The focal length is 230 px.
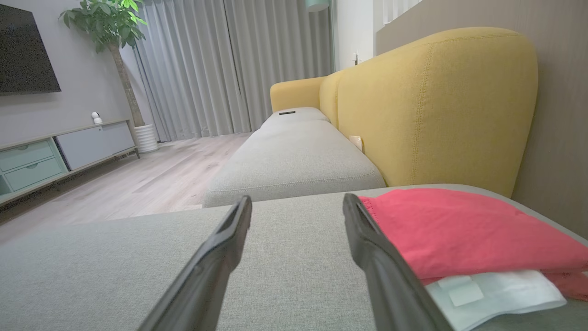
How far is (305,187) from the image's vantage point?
25.55 inches

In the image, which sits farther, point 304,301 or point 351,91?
point 351,91

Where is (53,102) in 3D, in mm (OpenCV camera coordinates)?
(-2405, -812, 2139)

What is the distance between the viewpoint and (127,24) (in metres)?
2.582

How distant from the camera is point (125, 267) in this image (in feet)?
1.006

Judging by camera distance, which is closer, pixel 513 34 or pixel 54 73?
pixel 513 34

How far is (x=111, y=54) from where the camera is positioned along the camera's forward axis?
2905 mm

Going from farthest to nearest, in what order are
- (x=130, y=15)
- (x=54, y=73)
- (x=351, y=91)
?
(x=130, y=15) > (x=54, y=73) > (x=351, y=91)

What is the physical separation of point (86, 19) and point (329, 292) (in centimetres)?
377.9

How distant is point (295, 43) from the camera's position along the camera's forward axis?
11.059ft

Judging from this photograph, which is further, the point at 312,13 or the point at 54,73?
the point at 312,13

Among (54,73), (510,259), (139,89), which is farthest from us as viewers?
(139,89)

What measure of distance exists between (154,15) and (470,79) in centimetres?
432.8

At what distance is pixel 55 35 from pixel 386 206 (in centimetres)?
359.4

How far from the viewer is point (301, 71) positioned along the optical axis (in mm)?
3512

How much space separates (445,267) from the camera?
0.627 feet

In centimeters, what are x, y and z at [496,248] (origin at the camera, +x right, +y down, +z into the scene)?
(17.9, 5.8, 19.3)

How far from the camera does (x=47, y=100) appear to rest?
6.845ft

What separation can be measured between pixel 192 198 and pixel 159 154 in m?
1.907

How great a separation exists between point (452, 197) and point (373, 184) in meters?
0.399

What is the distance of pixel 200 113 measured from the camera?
147.55 inches

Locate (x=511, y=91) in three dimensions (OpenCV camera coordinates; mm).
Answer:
(484, -206, 483)

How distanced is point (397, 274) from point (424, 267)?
0.521ft
